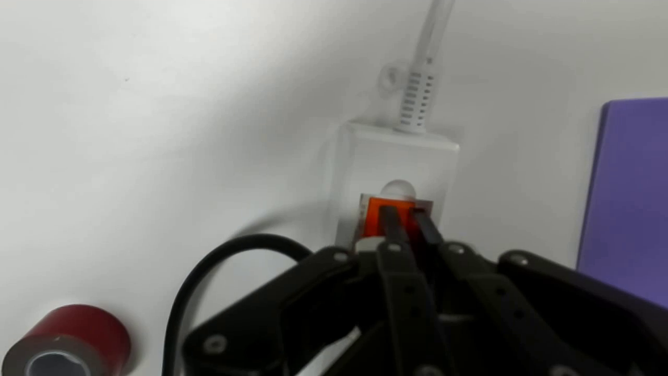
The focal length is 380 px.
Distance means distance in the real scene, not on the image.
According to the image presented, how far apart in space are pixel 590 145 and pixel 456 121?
81mm

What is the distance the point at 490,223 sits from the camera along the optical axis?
0.223 meters

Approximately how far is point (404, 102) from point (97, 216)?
0.168 metres

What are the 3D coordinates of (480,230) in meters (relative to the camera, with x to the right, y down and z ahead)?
(0.085, 0.024, 0.223)

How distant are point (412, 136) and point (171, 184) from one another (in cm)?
12.4

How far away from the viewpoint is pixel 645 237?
0.760ft

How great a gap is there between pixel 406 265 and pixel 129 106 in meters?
0.153

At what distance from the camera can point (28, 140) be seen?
18.4cm

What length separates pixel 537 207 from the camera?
0.223m

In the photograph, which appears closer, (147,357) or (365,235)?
(365,235)

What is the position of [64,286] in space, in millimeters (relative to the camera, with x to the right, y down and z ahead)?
(-146, 52, 206)

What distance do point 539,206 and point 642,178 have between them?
60 millimetres

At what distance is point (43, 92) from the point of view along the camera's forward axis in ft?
0.589

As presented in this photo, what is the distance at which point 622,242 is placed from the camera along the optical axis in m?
0.232

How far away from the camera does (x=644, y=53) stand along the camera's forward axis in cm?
20.5

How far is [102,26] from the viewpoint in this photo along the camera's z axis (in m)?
0.175

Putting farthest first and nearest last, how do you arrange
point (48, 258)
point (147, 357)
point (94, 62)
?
point (147, 357) > point (48, 258) > point (94, 62)

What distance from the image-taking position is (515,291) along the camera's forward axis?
0.322 ft

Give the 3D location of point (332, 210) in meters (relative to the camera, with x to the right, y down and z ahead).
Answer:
(-0.002, 0.011, 0.203)

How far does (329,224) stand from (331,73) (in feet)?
0.257

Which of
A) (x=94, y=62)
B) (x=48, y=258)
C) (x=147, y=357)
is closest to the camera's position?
(x=94, y=62)

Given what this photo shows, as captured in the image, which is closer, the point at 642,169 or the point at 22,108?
the point at 22,108
